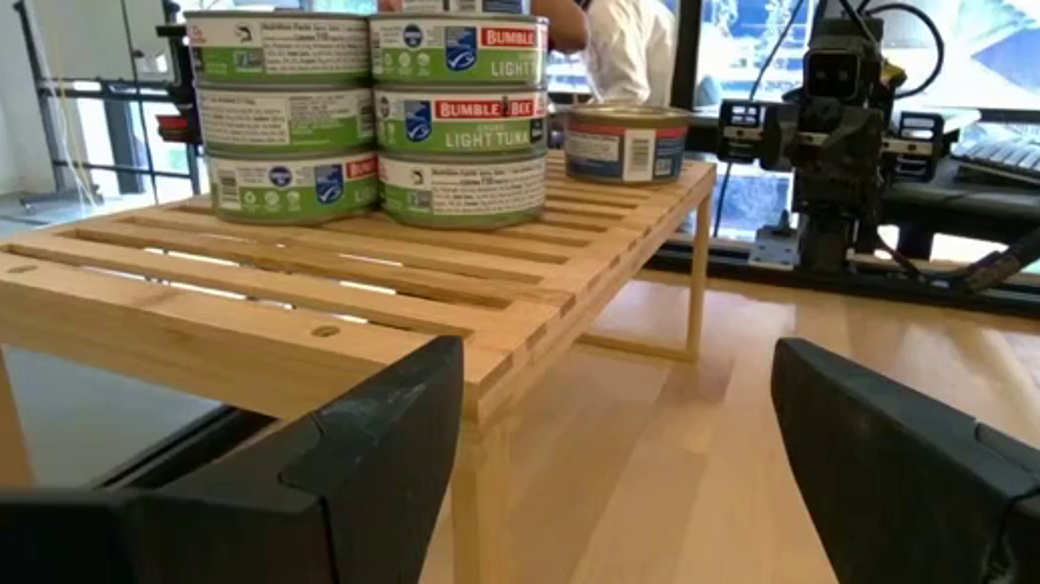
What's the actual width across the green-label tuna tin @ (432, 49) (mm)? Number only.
28
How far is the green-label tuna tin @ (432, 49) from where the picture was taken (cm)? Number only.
28.0
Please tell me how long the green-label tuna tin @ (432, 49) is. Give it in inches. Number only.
3.1
